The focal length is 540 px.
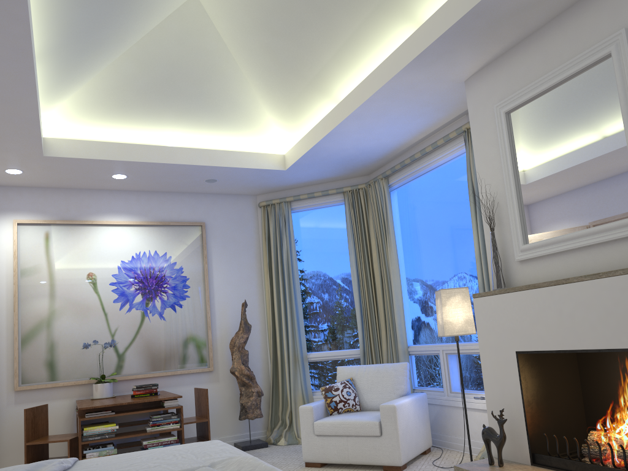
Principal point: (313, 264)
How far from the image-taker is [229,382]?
5286 mm

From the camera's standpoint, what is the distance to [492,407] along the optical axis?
3.18 meters

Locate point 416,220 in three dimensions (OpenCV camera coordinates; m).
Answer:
(0.90, -0.39, 4.79)

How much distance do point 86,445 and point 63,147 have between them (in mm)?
2360

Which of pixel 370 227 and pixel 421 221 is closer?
pixel 421 221

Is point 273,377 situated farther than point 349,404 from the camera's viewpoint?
Yes

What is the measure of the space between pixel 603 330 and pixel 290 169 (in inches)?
123

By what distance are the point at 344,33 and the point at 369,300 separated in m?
2.51

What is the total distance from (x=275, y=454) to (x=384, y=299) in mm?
1683

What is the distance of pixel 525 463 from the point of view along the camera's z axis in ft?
9.70

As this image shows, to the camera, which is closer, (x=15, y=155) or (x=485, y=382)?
(x=485, y=382)

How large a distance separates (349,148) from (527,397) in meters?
2.47

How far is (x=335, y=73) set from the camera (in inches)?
154

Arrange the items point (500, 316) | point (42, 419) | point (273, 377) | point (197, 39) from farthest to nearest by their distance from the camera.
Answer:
point (273, 377) → point (42, 419) → point (197, 39) → point (500, 316)

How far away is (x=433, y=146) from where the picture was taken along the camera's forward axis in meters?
4.29

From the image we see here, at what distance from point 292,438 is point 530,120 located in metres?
3.53

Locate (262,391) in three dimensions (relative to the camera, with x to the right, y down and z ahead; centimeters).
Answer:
(-51, 126, 541)

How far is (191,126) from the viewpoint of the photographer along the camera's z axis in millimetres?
4618

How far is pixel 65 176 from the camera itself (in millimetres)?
4639

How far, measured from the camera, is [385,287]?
503 centimetres

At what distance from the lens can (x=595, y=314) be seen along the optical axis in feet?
8.38

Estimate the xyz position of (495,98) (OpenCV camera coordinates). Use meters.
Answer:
(1.09, -0.99, 3.25)

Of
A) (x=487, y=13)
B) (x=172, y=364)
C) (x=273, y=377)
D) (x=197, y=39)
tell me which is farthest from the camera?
(x=273, y=377)
